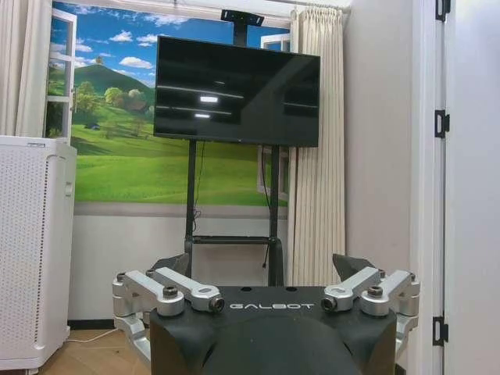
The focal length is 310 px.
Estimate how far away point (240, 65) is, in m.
1.753
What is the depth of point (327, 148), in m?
1.944
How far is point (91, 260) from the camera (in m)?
1.850
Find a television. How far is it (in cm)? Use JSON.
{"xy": [236, 92], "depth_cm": 174.9}
